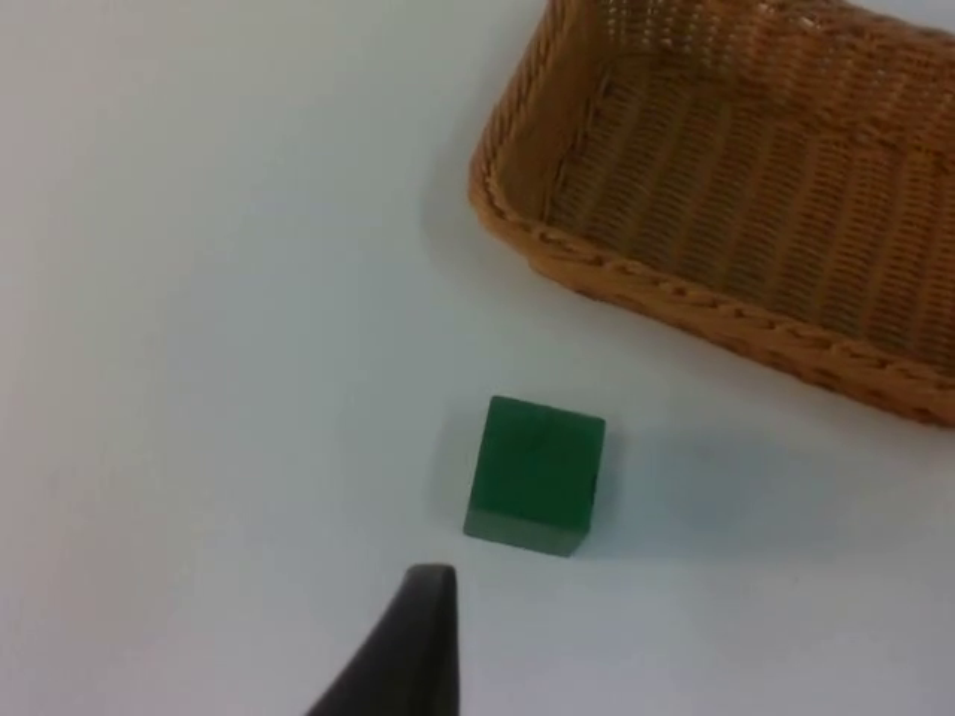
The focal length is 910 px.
If the photo were flipped vertically, which side would the wicker basket at (721, 167) be on, left or right? Right
To tow the wicker basket at (721, 167) toward the nearer side edge of the picture, do you pull it left? No
